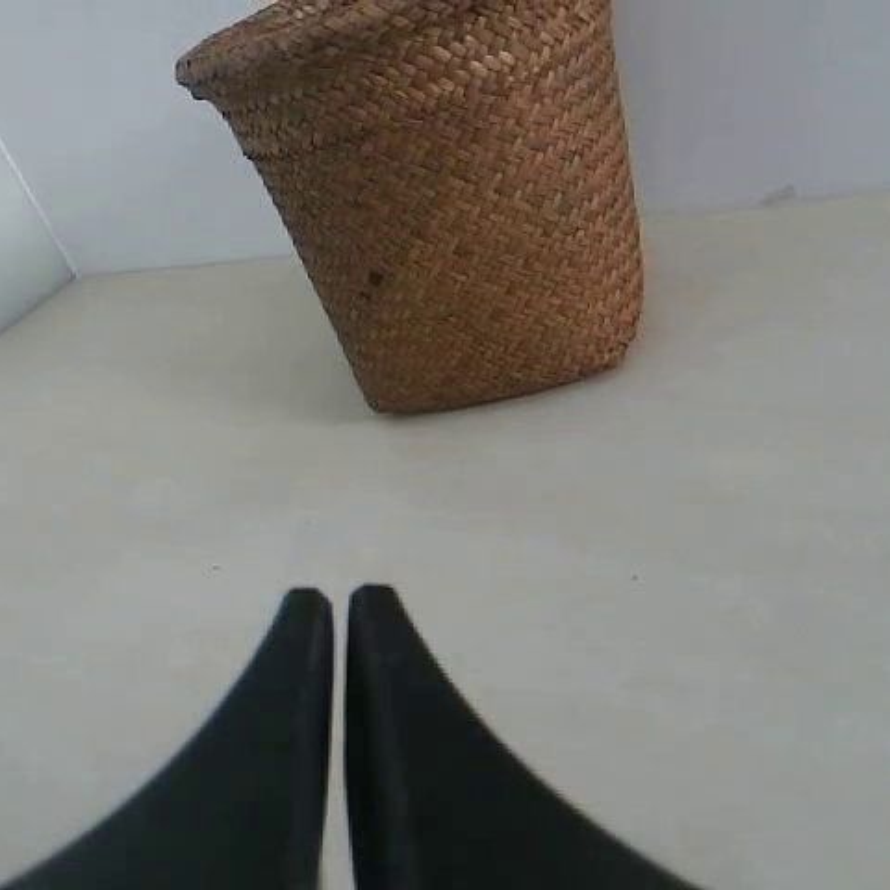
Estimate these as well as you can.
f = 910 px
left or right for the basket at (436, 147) right
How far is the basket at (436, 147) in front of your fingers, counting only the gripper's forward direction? approx. 37.0 cm
